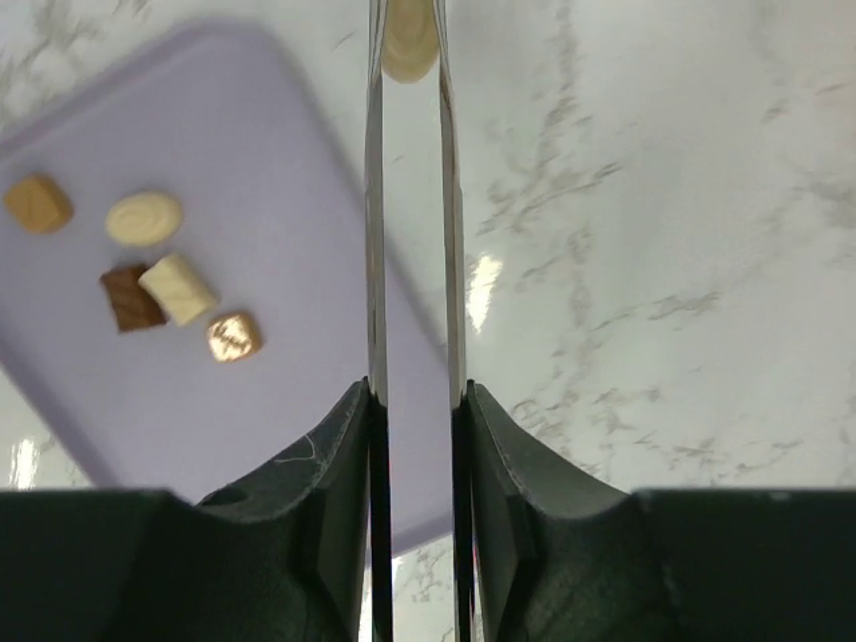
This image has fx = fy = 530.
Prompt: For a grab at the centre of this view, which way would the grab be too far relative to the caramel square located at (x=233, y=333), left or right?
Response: right

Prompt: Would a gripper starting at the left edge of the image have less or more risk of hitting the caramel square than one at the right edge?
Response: more

